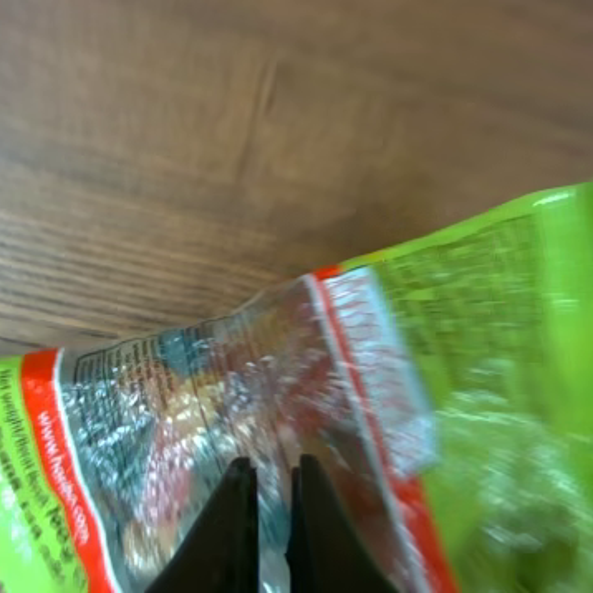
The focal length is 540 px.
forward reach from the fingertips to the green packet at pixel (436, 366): 4.5 centimetres
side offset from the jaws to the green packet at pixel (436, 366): Right 4.1 centimetres
